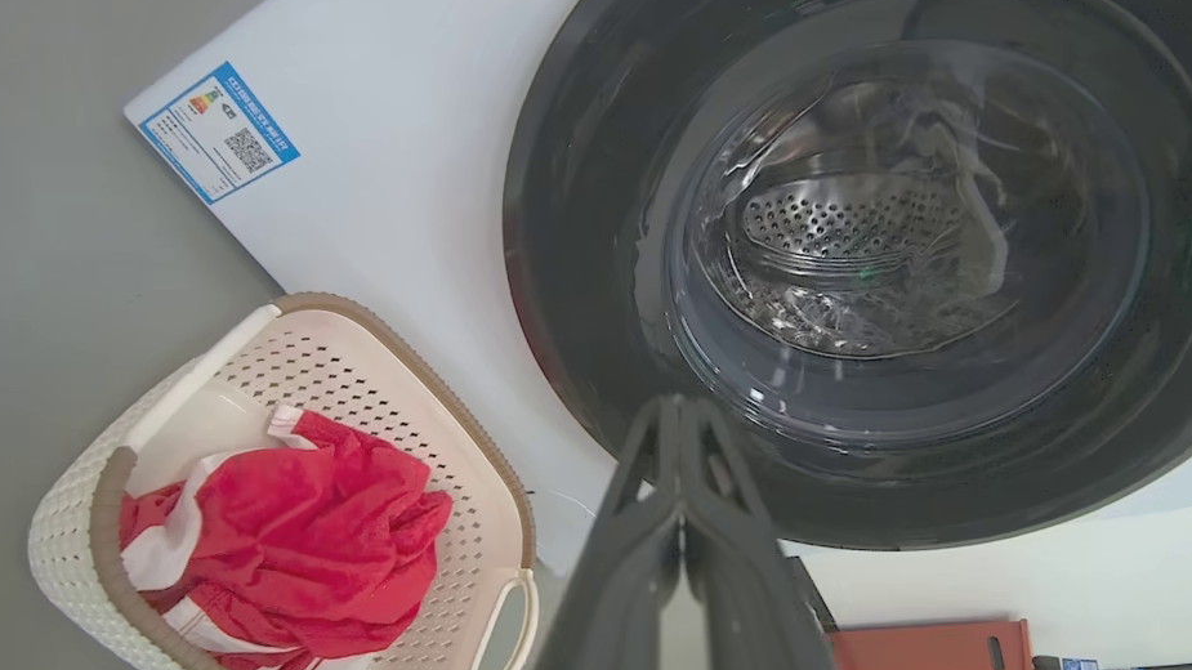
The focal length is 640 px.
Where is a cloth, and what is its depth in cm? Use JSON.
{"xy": [280, 546], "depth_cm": 44.7}
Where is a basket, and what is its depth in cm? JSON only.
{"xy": [313, 353], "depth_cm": 46.7}
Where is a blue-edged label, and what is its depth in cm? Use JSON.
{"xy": [217, 134], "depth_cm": 43.9}
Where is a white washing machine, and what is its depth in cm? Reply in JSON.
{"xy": [606, 125], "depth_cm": 36.2}
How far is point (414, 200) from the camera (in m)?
0.446
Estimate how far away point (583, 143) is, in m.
0.368
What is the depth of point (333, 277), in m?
0.506
